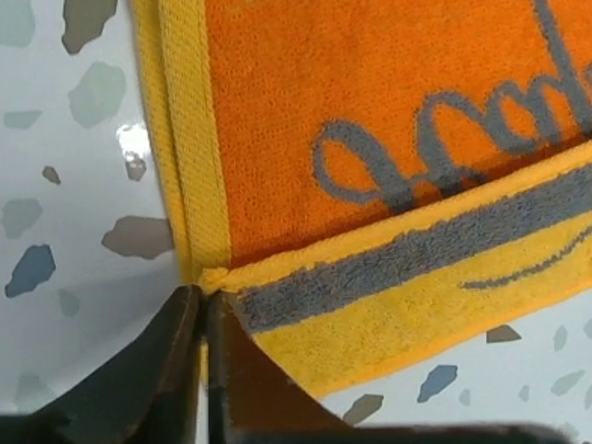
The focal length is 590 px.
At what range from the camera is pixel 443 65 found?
6.53 inches

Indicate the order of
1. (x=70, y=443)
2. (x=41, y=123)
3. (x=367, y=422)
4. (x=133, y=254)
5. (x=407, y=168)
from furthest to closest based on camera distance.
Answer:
(x=367, y=422), (x=407, y=168), (x=133, y=254), (x=41, y=123), (x=70, y=443)

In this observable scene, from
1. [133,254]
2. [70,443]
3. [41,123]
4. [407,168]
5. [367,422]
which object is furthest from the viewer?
[367,422]

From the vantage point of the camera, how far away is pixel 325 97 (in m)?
0.153

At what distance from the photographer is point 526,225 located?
204mm

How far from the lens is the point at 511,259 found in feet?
0.685

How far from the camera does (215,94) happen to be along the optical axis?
0.459ft

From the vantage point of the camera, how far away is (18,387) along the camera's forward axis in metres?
0.151

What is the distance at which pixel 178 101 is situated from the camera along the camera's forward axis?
137 mm

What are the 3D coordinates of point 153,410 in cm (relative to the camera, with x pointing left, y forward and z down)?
(1.8, 7.5, 2.4)

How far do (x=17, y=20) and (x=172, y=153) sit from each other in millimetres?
46

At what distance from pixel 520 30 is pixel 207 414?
14.7 centimetres

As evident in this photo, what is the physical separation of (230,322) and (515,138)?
11.6cm

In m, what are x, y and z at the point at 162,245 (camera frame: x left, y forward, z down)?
(0.036, 0.154, 0.006)

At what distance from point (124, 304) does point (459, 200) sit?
10.4cm

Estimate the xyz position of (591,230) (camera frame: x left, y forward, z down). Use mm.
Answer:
(-105, 221, 3)

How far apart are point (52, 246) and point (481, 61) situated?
0.127 meters

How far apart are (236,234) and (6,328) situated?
0.063 metres

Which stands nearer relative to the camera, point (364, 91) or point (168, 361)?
point (168, 361)

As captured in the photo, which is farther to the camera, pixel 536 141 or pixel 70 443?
pixel 536 141

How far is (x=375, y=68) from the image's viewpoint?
0.157m

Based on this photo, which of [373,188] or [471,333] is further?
[471,333]

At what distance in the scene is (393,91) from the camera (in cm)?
16.2
